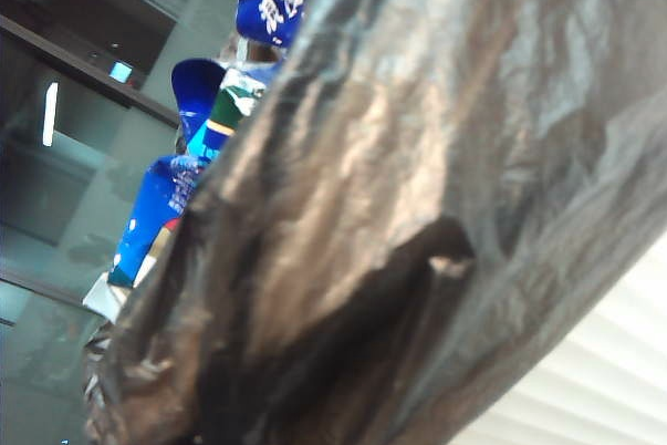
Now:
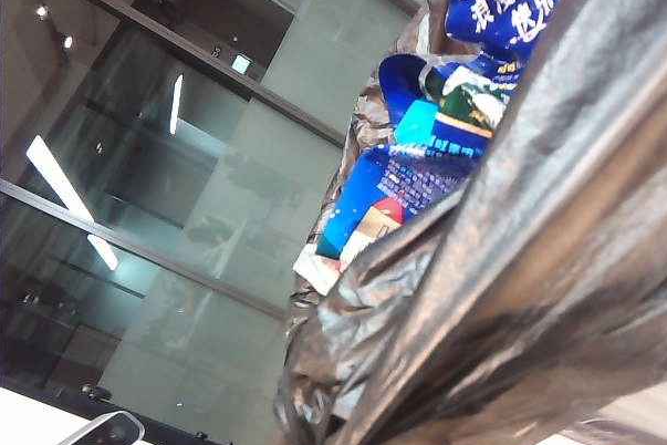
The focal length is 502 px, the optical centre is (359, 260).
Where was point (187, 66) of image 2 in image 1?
[62, 75]
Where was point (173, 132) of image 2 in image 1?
[48, 144]
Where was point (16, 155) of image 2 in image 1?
out of view
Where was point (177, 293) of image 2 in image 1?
[57, 320]
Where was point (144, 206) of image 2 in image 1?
[19, 227]
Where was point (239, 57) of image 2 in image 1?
[119, 64]
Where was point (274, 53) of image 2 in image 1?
[156, 60]
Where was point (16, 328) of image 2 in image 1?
out of view
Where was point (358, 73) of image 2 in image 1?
hidden
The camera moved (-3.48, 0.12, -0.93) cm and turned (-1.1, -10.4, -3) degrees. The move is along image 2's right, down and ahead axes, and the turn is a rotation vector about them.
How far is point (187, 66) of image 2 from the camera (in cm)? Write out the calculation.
In image 1: (62, 75)
Lens distortion: small
With the camera's turn undone = (62, 75) rotated by (1.1, 10.4, 3) degrees = (182, 68)
Parallax in x = 182 - 187 = -5 px, too small to triangulate
Depth by eye ~ 290.9 cm
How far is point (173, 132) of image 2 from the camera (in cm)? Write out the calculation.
In image 1: (48, 144)
Lens distortion: small
With the camera's turn undone = (48, 144) rotated by (1.1, 10.4, 3) degrees = (167, 132)
Parallax in x = 167 - 173 = -6 px, too small to triangulate
Depth by eye ~ 286.0 cm
